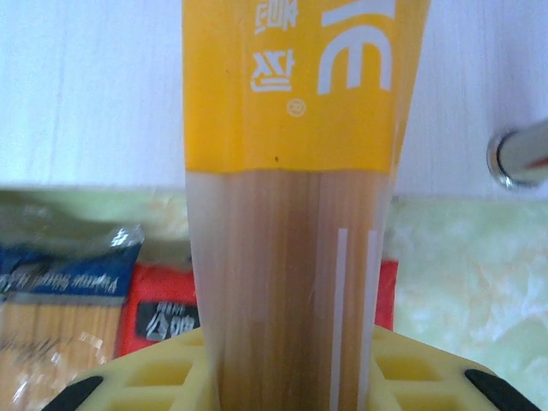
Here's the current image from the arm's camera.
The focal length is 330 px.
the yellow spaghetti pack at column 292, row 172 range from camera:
0.072 m
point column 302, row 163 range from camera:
0.071 m
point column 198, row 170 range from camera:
0.078 m
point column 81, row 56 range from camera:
0.149 m
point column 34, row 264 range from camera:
0.167 m
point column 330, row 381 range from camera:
0.068 m
